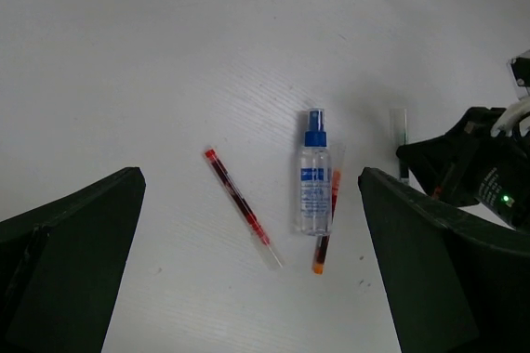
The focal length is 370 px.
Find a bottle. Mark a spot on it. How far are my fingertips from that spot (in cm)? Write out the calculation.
Where the fingertips would meet: pixel (251, 175), depth ≈ 14.9 cm
Bottle: pixel (313, 218), depth ≈ 36.8 cm
Forward = object depth - fingertip depth = 36.8 - 14.9 = 21.9 cm
Right of the fingertips ≈ 5.4 cm
Down from the fingertips ≈ 6.8 cm
Distance = √(forward² + right² + down²) = √(21.9² + 5.4² + 6.8²) = 23.6 cm
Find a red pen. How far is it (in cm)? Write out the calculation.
Pixel: (272, 259)
Edge pixels: (209, 148), (277, 268)
Apparent size = √((277 - 209)² + (268 - 148)²) = 138 px
Actual size ≈ 14.4 cm
Distance from the camera = focal length × actual size / apparent size = 370 × 14.4 / 138 = 38.6 cm
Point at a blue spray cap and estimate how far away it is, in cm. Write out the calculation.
Pixel: (315, 137)
Edge pixels: (315, 109), (315, 146)
Apparent size = 146 - 109 = 37 px
Actual size ≈ 3.9 cm
Distance from the camera = focal length × actual size / apparent size = 370 × 3.9 / 37 = 39.0 cm
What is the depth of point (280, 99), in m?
0.387
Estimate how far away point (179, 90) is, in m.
0.353
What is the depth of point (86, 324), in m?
0.103
